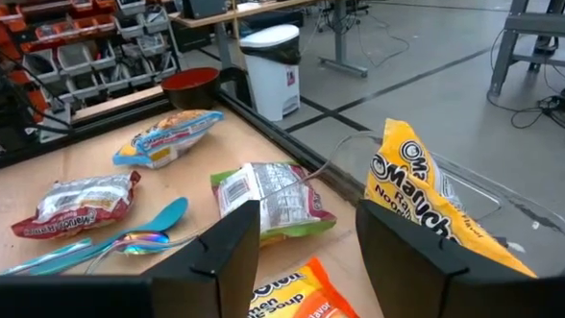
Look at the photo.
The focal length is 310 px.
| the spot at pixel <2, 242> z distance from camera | 14.8 in |
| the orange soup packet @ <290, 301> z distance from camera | 8.6 in |
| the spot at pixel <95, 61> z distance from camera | 74.1 in |
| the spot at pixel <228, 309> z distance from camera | 2.6 in |
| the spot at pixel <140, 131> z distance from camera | 23.2 in |
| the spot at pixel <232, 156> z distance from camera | 18.7 in |
